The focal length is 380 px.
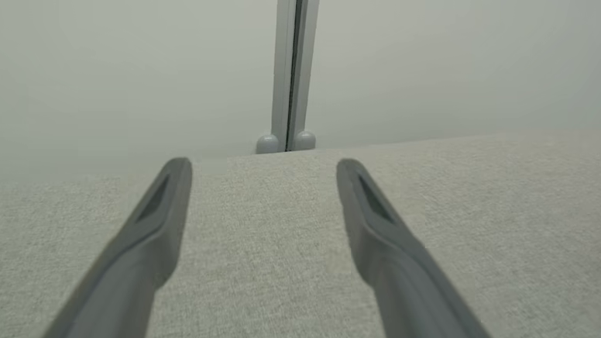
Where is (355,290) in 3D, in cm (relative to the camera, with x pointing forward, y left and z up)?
(21.3, -2.9, -6.6)

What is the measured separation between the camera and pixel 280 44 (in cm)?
57.8

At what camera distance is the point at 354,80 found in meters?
0.65

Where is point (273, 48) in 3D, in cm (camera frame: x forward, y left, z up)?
(57.5, 4.1, 18.7)

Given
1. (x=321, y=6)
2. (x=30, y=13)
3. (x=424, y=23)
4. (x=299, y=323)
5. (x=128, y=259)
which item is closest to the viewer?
(x=128, y=259)

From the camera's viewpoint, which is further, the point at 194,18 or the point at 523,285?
the point at 194,18

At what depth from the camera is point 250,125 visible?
628 mm

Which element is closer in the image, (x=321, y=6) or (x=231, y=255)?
(x=231, y=255)

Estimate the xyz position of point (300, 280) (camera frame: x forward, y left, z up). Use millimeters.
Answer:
(217, 0, -62)

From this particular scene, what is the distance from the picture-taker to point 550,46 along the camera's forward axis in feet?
2.42

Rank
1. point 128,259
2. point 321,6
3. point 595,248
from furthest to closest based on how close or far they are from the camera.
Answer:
point 321,6, point 595,248, point 128,259

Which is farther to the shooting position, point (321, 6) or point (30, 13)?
point (321, 6)

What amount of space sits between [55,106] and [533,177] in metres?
0.59

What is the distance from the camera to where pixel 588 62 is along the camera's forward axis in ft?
2.58

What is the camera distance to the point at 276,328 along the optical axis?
189mm

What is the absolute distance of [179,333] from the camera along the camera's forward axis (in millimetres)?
182

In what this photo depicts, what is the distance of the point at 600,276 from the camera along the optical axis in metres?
0.24

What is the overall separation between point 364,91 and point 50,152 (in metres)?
0.52

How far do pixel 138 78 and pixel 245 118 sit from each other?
178 millimetres

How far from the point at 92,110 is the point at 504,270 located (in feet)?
1.78

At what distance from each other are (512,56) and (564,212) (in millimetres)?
533

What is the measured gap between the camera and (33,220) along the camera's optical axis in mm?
248

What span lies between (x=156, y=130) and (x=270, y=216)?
0.39 meters
